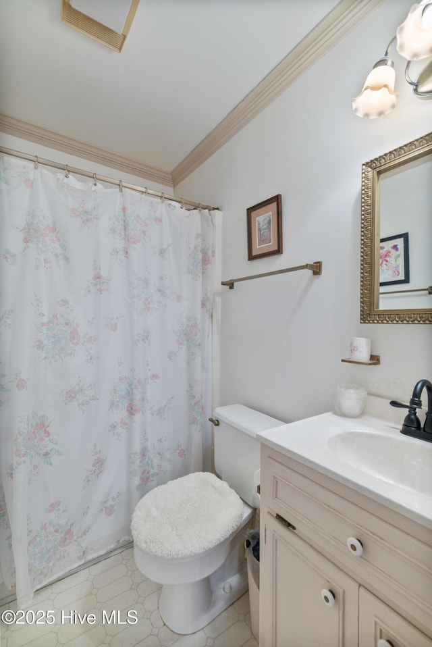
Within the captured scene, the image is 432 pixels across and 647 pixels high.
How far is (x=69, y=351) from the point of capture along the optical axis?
131cm

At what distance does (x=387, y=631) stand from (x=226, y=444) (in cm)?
87

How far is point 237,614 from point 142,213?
6.40 ft

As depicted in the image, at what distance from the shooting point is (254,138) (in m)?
1.45

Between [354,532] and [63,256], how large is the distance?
149 cm

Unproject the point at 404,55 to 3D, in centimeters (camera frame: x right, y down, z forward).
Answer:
(54, -76, 76)

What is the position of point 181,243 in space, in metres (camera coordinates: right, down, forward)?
(-0.21, -0.49, 1.64)

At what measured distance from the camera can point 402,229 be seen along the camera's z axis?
878 millimetres

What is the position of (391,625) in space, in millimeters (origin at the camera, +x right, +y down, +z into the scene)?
(337, 581, 512)

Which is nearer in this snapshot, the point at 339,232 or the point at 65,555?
the point at 339,232

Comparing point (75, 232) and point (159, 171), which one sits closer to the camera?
point (75, 232)

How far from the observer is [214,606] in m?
1.12

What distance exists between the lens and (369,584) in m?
0.55

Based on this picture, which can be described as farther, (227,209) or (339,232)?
(227,209)

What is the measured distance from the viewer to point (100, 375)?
140cm

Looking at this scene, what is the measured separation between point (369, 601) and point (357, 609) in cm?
4

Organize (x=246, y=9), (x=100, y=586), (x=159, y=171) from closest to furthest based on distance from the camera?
(x=246, y=9), (x=100, y=586), (x=159, y=171)

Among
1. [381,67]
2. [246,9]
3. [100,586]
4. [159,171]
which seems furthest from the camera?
[159,171]

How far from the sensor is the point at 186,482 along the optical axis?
4.18 feet

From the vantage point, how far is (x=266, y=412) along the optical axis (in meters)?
1.37

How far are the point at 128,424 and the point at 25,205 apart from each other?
1181 mm

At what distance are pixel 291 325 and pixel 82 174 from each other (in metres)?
1.25

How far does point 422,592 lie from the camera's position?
18.6 inches
